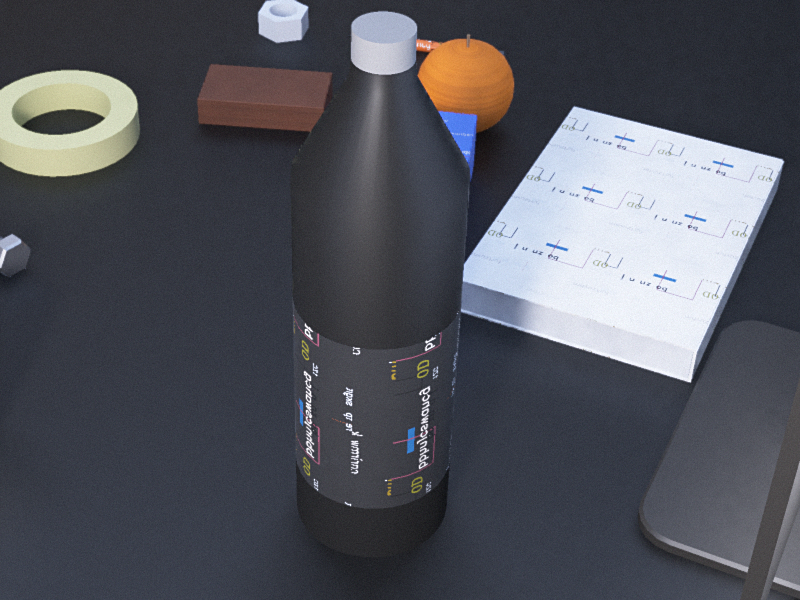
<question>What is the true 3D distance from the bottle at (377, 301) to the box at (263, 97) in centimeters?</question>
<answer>49.0 cm</answer>
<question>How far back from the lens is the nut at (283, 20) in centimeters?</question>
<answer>127.6 cm</answer>
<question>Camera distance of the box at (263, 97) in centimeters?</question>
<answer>117.1 cm</answer>
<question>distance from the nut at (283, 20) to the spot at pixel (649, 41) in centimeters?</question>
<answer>32.2 cm</answer>
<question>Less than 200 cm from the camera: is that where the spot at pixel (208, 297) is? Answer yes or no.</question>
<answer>Yes</answer>
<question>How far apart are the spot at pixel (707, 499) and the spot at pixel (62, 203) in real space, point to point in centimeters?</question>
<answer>52.0 cm</answer>
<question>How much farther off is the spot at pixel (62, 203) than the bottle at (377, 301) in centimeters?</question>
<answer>37.3 cm</answer>
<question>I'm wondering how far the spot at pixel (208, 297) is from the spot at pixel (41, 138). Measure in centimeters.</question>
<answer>21.0 cm</answer>
